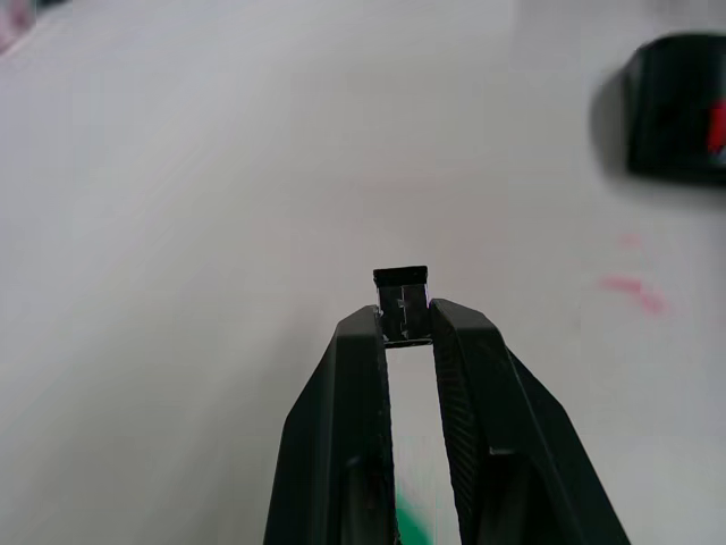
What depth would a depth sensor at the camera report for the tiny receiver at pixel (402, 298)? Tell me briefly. I'd estimate 105 millimeters.
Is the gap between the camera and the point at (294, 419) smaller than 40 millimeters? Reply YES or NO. NO
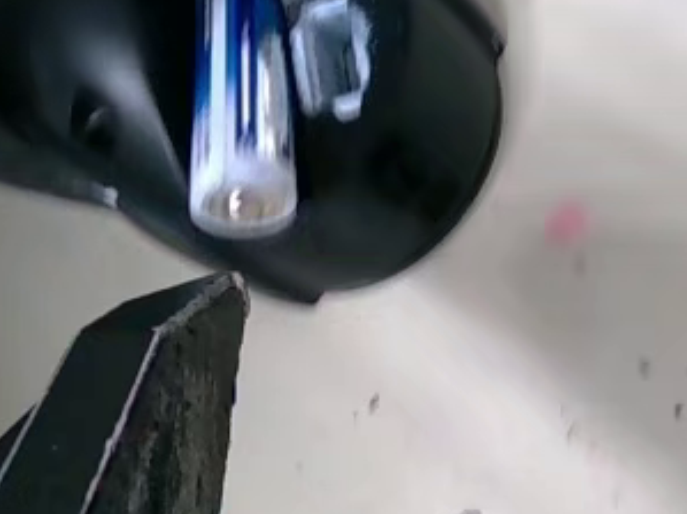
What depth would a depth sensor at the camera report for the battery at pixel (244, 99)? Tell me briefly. I'd estimate 120 millimeters.
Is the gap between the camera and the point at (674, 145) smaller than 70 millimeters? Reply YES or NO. NO
